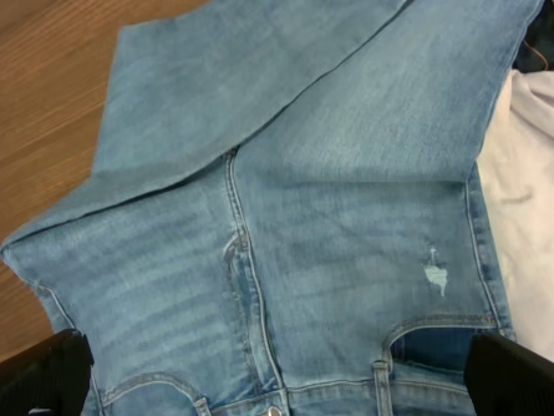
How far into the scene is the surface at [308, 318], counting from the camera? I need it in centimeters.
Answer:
37.6
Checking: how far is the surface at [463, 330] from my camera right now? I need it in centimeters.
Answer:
33.5
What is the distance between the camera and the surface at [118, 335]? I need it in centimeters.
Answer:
41.2
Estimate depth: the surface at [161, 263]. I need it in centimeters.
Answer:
41.3
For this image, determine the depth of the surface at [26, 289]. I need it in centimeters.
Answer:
44.1
